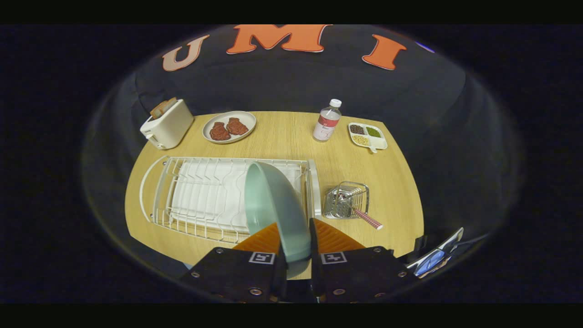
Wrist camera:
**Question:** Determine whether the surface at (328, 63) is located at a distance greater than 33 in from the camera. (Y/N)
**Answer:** N

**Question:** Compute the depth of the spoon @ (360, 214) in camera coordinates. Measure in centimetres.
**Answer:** 30.0 cm

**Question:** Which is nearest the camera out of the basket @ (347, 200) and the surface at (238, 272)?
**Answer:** the surface at (238, 272)

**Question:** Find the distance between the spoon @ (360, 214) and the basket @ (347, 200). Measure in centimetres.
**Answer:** 6.9 cm

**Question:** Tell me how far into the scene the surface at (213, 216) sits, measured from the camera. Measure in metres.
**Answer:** 0.315 m

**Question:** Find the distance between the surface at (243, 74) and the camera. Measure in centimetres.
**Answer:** 40.2 cm

